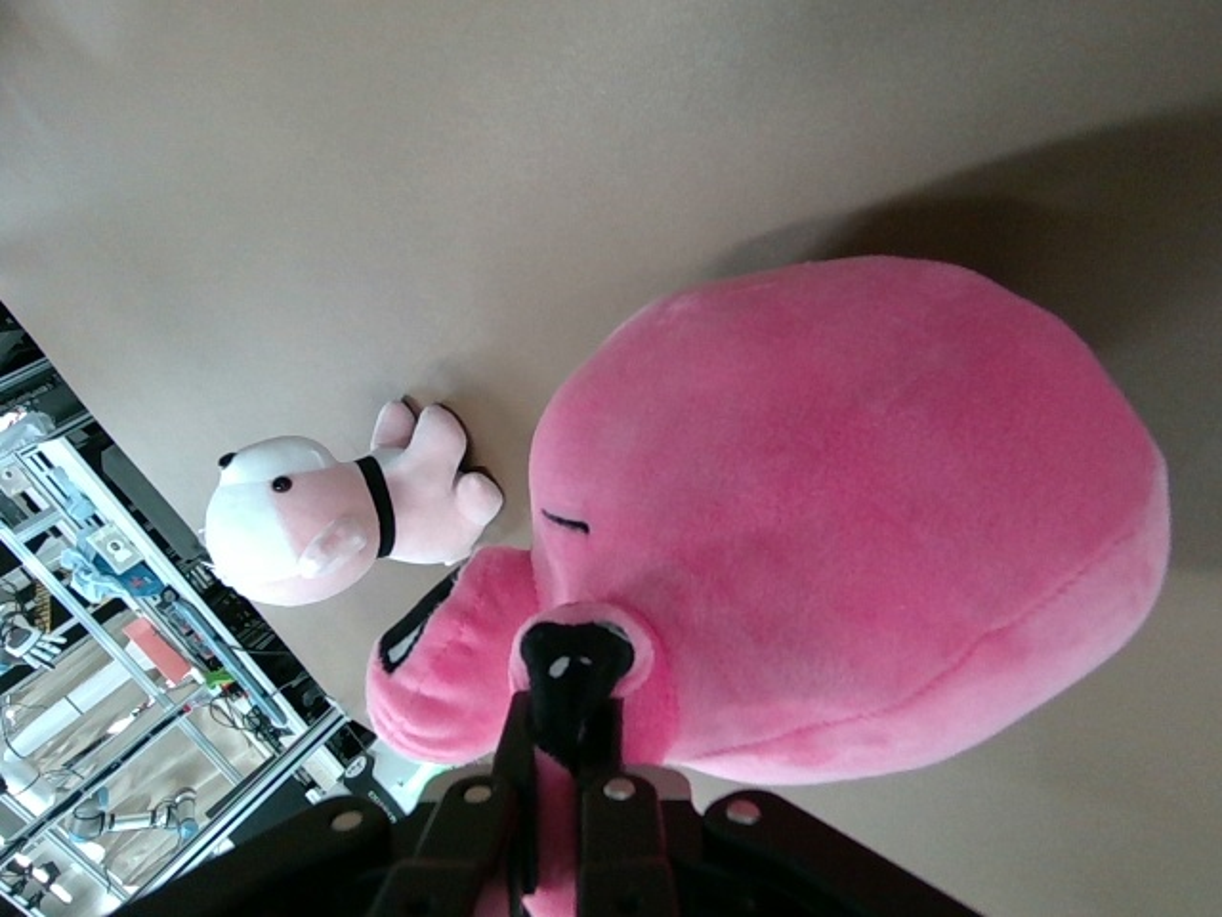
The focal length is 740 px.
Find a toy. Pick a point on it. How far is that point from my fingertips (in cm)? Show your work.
Where the fingertips would meet: pixel (566, 730), depth ≈ 16.4 cm
Toy: pixel (298, 526), depth ≈ 45.1 cm
Forward = object depth − fingertip depth = 45.1 − 16.4 = 28.7 cm
Right of the fingertips ≈ -18.3 cm
Down from the fingertips ≈ -2.0 cm
Straight-line distance = √(forward² + right² + down²) = √(28.7² + (-18.3)² + (-2.0)²) = 34.1 cm
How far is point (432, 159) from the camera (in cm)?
37.8
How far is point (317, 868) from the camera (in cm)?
9.9
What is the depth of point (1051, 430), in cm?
17.0
